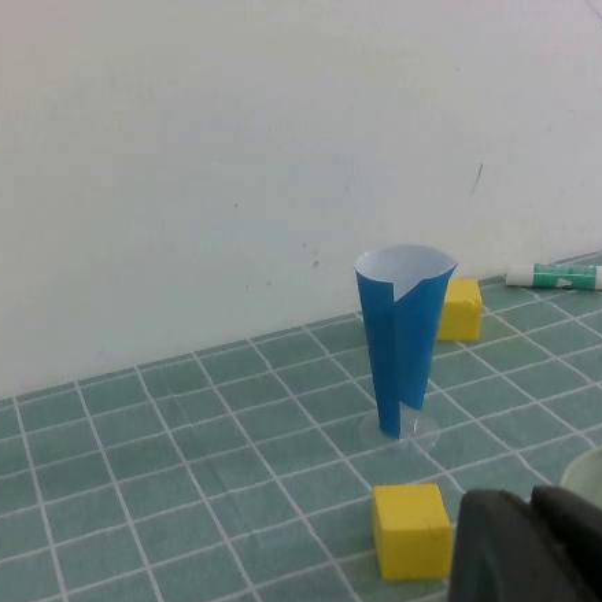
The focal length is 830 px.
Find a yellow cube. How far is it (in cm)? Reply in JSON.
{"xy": [412, 521], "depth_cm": 45.3}
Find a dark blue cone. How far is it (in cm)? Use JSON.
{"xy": [402, 280], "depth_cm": 52.8}
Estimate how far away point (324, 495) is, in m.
0.535
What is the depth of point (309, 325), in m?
0.734
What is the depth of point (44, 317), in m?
0.661
